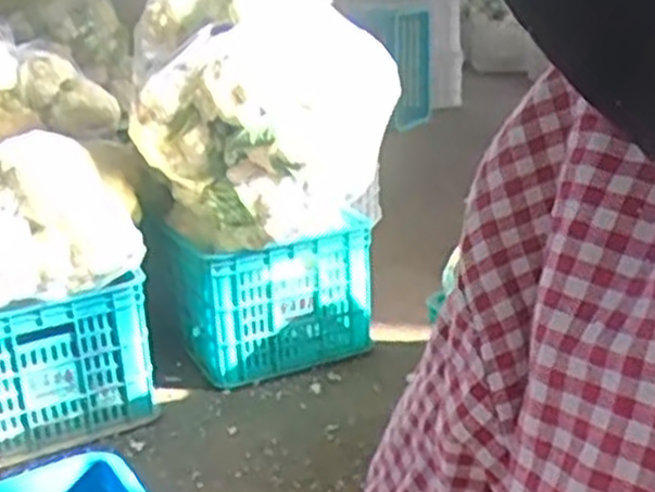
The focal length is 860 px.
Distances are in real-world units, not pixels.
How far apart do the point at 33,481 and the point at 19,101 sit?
786 mm

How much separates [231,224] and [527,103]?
1.20 meters

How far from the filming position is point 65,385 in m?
1.35

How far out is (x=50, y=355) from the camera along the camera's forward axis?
4.351ft

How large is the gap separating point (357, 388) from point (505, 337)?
1367 millimetres

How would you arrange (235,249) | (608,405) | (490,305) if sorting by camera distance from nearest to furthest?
(608,405) < (490,305) < (235,249)

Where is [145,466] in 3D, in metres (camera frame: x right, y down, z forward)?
(-0.292, 0.353, 1.378)

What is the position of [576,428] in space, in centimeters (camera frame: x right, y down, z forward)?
(5.4, 4.0, 18.8)

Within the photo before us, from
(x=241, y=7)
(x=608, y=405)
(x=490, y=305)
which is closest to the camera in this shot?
(x=608, y=405)

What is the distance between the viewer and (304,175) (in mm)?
1427

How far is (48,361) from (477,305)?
1206 millimetres

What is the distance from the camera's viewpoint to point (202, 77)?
4.305ft

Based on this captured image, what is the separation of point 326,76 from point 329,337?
19.06 inches

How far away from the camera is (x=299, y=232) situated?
149.2cm

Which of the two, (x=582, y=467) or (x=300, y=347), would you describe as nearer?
(x=582, y=467)

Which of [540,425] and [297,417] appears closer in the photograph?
[540,425]

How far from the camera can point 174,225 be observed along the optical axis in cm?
153.3

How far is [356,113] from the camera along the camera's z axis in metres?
1.52

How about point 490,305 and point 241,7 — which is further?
point 241,7

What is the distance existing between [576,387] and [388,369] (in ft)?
4.82

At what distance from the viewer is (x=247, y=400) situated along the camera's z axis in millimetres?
1532

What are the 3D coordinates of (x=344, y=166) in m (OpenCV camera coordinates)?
(0.030, -0.139, 1.508)

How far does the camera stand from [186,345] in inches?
60.54
